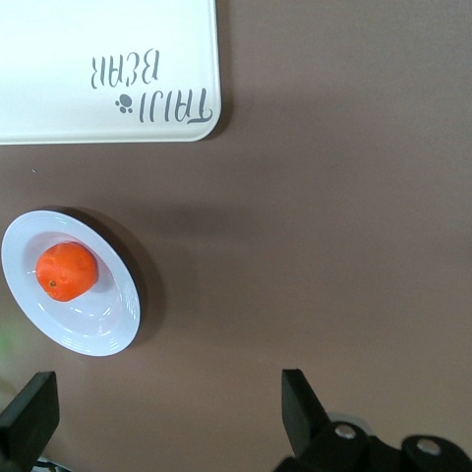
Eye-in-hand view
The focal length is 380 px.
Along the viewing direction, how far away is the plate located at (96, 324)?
Measured from the camera, the plate located at (96, 324) is 0.532 m away.
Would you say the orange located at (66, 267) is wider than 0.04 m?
yes
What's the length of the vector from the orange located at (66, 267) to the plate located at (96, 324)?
Between the orange located at (66, 267) and the plate located at (96, 324), the distance is 0.111 m.
